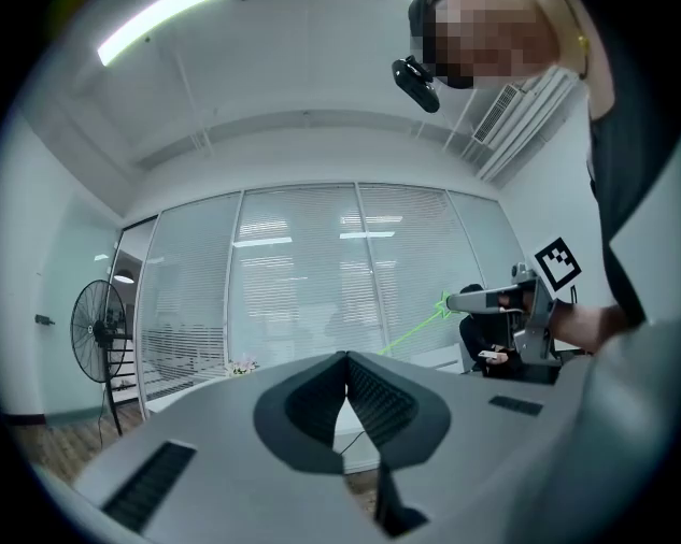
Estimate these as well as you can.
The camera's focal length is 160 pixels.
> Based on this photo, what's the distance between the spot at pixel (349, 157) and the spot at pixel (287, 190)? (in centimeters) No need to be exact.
About 78 centimeters.
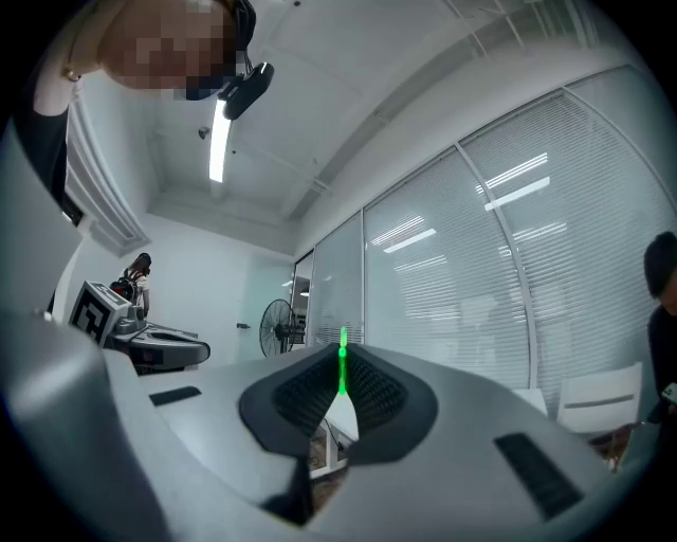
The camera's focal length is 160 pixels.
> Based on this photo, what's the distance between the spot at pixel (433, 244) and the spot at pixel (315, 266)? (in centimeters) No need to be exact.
About 163 centimeters.
